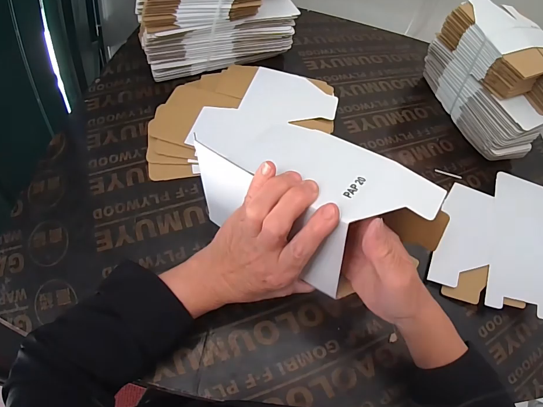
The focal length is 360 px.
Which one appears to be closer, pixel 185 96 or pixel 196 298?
pixel 196 298

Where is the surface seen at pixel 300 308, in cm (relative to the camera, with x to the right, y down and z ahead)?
(2.9, 12.0, 40.0)

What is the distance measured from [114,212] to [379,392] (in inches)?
14.92

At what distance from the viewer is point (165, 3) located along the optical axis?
43.4cm

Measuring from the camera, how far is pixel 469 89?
530mm

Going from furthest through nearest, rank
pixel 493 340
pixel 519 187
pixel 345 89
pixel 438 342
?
pixel 345 89 > pixel 519 187 > pixel 493 340 > pixel 438 342

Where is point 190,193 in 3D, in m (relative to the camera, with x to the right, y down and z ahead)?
(-0.106, -0.011, 0.459)

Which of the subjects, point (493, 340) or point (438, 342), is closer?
point (438, 342)

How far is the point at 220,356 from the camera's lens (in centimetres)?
35.9

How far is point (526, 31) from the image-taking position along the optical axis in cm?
45.1

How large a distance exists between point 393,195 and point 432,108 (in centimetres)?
43.1

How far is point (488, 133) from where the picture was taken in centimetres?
51.4

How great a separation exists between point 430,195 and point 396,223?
0.060 meters

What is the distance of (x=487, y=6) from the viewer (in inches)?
18.57

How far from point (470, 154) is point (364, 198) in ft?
1.330

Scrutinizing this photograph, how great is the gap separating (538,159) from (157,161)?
27.65 inches

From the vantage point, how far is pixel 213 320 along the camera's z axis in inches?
15.26

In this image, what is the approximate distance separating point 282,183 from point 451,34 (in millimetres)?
482

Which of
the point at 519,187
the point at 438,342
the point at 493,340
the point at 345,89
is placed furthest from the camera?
the point at 345,89

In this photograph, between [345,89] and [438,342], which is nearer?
[438,342]

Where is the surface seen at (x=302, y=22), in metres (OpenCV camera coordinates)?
(0.056, -0.398, 0.720)

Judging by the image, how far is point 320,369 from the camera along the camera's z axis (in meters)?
0.362

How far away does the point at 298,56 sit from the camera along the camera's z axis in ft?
2.115
